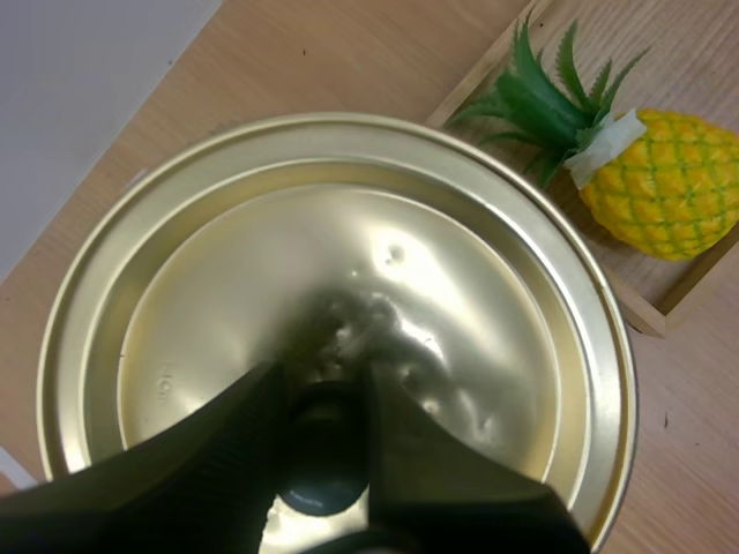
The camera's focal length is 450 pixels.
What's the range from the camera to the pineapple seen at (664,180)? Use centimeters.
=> 17.8
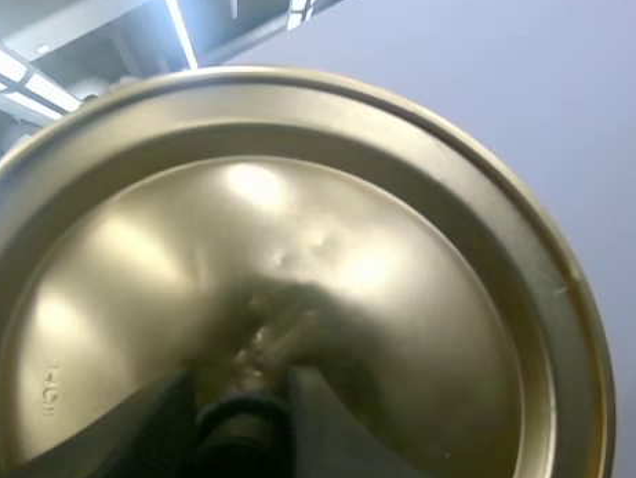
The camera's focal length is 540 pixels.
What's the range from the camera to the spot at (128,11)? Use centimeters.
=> 308.8
